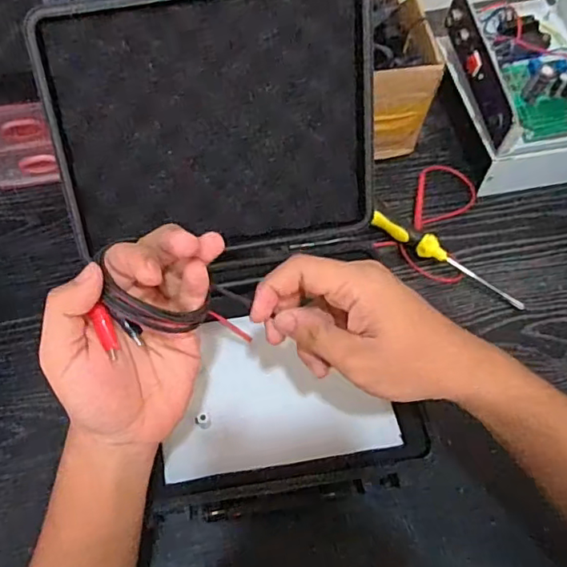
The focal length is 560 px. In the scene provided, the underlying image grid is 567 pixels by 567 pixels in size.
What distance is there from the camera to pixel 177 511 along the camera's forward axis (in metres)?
0.495

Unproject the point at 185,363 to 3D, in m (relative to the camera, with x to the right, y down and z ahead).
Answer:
(-0.063, 0.052, 0.344)

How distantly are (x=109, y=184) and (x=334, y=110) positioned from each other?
0.211 meters

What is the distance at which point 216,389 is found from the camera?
1.614ft

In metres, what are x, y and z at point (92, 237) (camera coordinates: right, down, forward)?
(-0.181, -0.040, 0.514)

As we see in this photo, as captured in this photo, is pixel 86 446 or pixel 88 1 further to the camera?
pixel 88 1

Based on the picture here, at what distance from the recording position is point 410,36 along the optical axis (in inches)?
26.83

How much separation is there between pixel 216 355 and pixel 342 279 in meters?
0.199

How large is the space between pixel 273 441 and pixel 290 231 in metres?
0.199

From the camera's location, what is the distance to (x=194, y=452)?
469 millimetres

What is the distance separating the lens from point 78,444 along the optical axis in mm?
325

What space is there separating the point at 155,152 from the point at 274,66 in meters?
0.125

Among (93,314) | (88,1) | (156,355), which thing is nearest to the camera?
(93,314)

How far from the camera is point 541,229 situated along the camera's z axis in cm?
69.4

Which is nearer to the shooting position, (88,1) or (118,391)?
(118,391)

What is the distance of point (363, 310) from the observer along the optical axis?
345 millimetres

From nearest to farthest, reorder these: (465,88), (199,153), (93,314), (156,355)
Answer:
1. (93,314)
2. (156,355)
3. (199,153)
4. (465,88)

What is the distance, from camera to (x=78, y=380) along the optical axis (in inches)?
11.65

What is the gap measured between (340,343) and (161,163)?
26.1 centimetres

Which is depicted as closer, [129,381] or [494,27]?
[129,381]

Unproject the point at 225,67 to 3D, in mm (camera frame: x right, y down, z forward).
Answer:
(-54, -179, 497)

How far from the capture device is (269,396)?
0.496 m

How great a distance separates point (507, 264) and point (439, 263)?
0.081 metres
